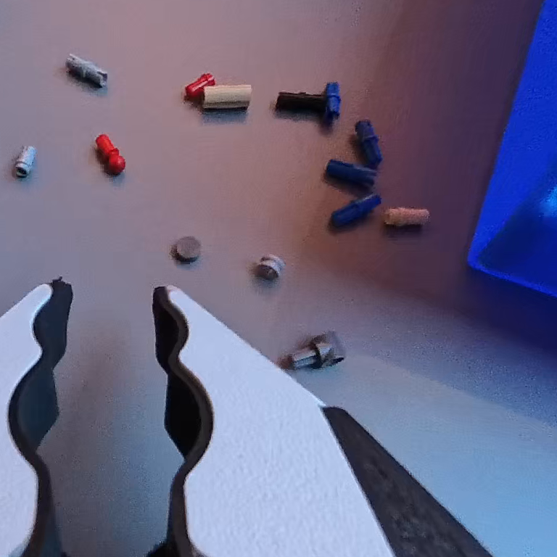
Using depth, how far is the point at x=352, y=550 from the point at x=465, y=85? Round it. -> 8 inches
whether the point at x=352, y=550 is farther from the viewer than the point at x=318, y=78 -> no
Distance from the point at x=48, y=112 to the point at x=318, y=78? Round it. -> 4 inches
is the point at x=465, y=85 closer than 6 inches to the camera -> no
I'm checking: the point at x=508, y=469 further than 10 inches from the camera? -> no
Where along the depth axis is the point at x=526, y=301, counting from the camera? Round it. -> 8 inches
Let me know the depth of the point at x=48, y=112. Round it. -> 8 inches
